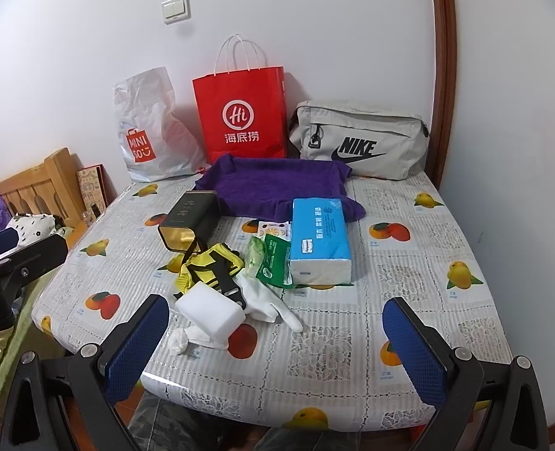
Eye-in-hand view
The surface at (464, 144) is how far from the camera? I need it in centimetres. ~56.2 cm.
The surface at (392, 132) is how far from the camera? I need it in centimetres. ~56.9 cm.
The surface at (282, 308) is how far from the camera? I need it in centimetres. ~33.1 cm.
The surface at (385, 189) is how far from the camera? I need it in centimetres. ~57.7 cm.
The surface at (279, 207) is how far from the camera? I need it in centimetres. ~49.0 cm.
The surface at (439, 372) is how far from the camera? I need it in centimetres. ~5.8 cm.
